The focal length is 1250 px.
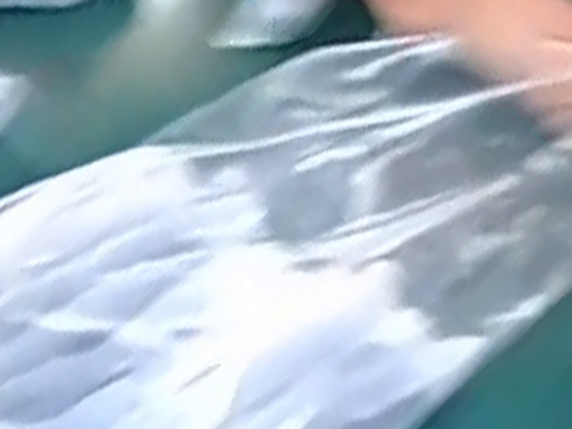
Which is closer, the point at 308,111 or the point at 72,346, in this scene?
the point at 72,346

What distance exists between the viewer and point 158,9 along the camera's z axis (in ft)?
2.871

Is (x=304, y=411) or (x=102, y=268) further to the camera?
(x=102, y=268)

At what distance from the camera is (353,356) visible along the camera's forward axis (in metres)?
0.465

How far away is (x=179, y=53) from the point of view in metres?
0.889

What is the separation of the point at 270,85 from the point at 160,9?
0.922 feet

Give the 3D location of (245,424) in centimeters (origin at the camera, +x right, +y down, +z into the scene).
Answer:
(-1.4, 7.2, 42.7)

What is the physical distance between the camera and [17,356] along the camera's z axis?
1.525 ft

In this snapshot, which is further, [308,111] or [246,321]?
[308,111]

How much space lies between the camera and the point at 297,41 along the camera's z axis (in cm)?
73.0

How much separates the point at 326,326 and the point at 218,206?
0.089m

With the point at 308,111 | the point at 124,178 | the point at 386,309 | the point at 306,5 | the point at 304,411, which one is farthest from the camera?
the point at 306,5

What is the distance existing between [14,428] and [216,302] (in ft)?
0.314

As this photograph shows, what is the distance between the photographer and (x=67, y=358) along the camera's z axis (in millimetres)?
455

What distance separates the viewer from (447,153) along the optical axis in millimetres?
564

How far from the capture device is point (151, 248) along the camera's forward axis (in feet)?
1.733

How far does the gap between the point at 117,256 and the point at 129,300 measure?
0.044 meters

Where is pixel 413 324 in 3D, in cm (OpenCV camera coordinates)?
(4.9, 4.3, 49.0)

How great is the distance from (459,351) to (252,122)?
18.9 cm

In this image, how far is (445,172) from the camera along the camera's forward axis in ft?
1.858

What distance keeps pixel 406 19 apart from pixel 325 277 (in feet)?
0.768

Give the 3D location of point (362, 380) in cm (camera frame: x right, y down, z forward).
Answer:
(2.8, 6.0, 45.7)

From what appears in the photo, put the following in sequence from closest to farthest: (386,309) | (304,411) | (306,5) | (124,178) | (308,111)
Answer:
(304,411), (386,309), (124,178), (308,111), (306,5)
